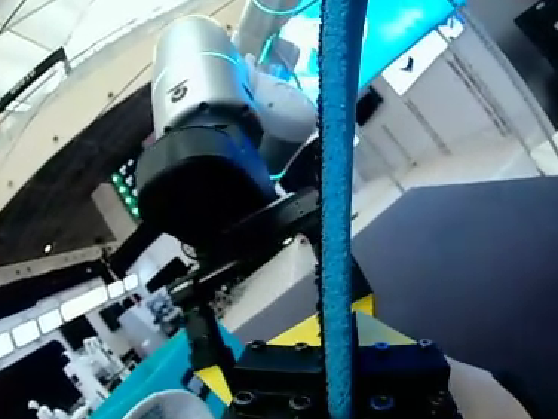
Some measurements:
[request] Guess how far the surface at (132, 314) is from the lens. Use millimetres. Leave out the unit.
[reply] 6617
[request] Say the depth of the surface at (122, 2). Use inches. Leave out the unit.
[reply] 183.8
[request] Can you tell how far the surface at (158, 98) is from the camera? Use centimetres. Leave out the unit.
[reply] 25.3
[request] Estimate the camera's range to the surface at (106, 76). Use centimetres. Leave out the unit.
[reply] 584.9
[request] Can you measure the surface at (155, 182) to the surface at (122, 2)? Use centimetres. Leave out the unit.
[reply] 681.3
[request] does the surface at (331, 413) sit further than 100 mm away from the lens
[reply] Nope
